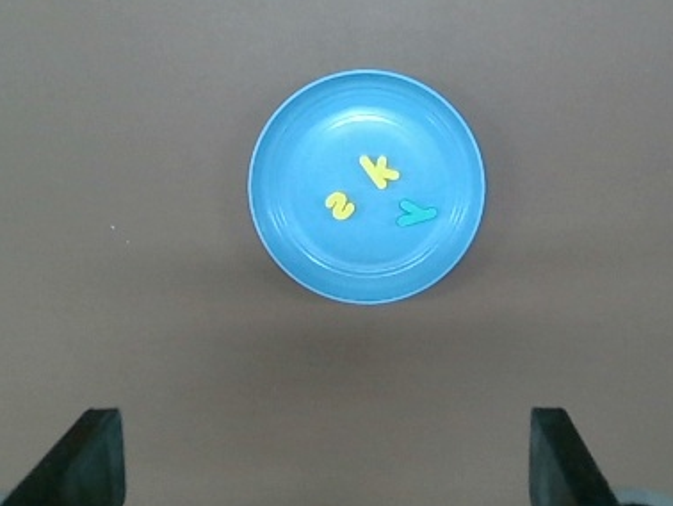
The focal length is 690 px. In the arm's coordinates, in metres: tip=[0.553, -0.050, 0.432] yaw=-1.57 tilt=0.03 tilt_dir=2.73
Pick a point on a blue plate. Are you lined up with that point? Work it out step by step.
Blue plate: pixel (364, 173)
Where the gripper would land: (367, 176)
Offset right in the image ≈ -0.003 m
Offset up in the image ≈ 0.002 m
Image right, in the arm's axes = (cos(yaw), sin(yaw)) = (cos(-1.57), sin(-1.57)) = (0.001, -1.000)
Image up, in the arm's axes = (-sin(yaw), cos(yaw)) = (1.000, 0.001)
Move = offset right × image right + offset up × image up = -0.003 × (0.001, -1.000) + 0.002 × (1.000, 0.001) = (0.002, 0.003) m
Target = tip + move = (0.553, -0.050) + (0.002, 0.003) = (0.555, -0.047) m
Distance to move = √(0.002² + 0.003²) = 0.004 m
Lined up (within 0.02 m)? 0.004 < 0.02, so yes
